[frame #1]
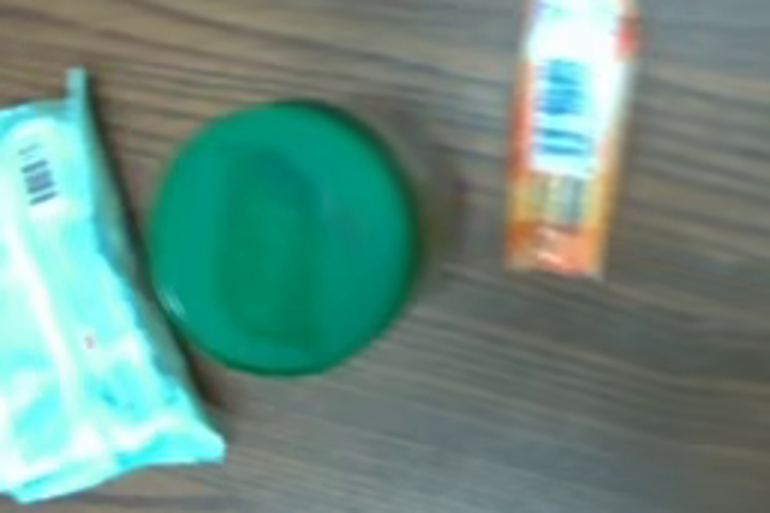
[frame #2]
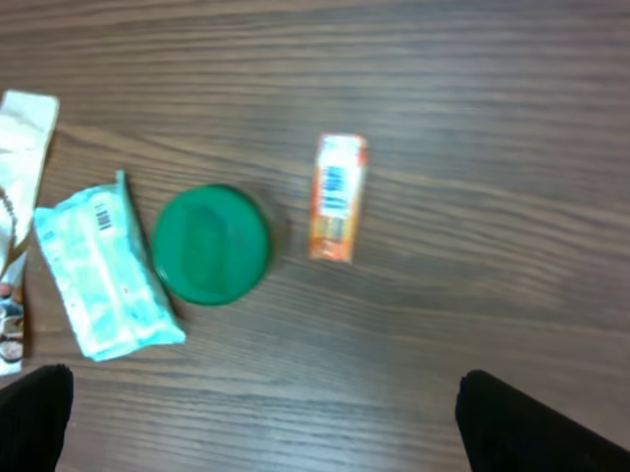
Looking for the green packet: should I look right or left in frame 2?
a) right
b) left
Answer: b
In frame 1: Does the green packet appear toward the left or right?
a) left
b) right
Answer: a
